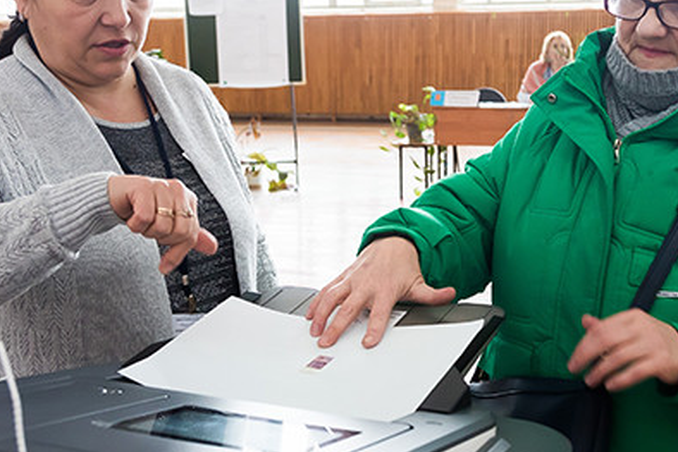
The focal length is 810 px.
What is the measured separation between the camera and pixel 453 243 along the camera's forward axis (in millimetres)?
991

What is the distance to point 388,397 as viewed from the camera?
25.9 inches

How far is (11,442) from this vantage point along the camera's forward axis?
1.72ft

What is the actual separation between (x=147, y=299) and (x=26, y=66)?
0.37 metres

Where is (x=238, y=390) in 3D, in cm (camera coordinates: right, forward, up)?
(-8, 67, -13)

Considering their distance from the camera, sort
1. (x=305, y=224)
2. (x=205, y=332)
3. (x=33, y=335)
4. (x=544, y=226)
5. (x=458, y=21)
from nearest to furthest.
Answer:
(x=205, y=332), (x=544, y=226), (x=33, y=335), (x=305, y=224), (x=458, y=21)

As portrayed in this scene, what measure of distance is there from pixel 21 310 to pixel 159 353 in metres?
0.45

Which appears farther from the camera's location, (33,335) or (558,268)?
(33,335)

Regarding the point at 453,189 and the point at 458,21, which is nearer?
the point at 453,189

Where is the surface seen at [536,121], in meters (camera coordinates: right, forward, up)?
(0.26, 1.03, 0.14)

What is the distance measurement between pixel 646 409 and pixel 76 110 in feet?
2.80

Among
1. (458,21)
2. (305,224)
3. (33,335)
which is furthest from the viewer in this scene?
(458,21)

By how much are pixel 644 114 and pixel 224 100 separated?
12447 mm

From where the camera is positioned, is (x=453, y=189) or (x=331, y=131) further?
(x=331, y=131)

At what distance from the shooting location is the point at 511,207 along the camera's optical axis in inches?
39.3

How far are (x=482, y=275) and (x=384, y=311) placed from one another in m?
0.29

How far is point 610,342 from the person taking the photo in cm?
71

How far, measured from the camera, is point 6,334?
1.13 metres

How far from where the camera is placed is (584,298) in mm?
920

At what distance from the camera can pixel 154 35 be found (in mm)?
13225

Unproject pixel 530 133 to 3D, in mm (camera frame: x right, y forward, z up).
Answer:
(250, 1028, 121)

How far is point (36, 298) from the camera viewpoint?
3.67ft
